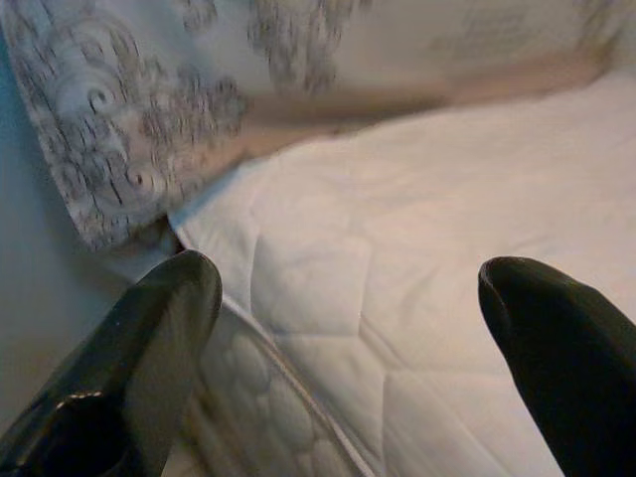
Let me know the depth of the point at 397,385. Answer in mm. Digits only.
299
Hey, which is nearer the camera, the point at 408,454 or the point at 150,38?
point at 408,454
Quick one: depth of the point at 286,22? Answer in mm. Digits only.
510
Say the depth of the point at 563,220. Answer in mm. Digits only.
444
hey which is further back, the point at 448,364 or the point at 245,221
point at 245,221
